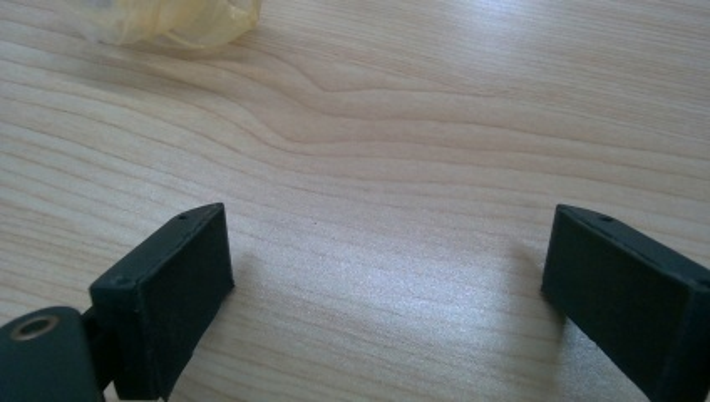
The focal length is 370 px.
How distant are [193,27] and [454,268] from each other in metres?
0.13

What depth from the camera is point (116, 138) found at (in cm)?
12.4

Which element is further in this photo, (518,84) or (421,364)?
(518,84)

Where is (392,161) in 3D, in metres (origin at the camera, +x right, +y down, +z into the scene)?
(0.013, -0.013, 0.119)

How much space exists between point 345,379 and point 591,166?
0.10 metres

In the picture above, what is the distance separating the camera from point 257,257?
10.4 centimetres

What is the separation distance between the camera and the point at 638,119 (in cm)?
12.8

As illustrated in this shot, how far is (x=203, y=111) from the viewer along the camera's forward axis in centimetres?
12.9

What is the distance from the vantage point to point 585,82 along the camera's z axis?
136 millimetres

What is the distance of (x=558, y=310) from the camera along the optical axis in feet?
0.32

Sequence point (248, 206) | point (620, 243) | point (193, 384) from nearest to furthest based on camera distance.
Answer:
point (620, 243)
point (193, 384)
point (248, 206)

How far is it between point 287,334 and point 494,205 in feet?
0.23

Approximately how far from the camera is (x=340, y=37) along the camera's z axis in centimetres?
14.7

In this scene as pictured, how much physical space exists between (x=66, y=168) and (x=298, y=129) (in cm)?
7.7

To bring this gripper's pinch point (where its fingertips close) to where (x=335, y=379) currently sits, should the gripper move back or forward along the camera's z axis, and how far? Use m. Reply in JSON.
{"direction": "back", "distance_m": 0.023}

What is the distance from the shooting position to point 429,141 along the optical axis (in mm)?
123

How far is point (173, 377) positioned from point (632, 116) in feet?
0.52

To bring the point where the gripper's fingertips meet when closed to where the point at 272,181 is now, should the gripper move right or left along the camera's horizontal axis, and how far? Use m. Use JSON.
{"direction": "left", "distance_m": 0.035}

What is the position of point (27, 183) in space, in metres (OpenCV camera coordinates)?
(-0.104, -0.005, 0.115)

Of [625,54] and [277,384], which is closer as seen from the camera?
[277,384]

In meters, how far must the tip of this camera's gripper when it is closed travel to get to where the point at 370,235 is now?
0.008

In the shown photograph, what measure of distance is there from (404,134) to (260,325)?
0.07m

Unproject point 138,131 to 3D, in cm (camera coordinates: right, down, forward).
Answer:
(-7.5, -2.4, 12.5)

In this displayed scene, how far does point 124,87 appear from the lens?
135mm

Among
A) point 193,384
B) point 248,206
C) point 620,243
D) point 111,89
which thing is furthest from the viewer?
point 111,89

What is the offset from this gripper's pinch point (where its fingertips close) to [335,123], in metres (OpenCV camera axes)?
(-0.015, -0.033, 0.014)

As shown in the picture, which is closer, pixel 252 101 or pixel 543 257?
pixel 543 257
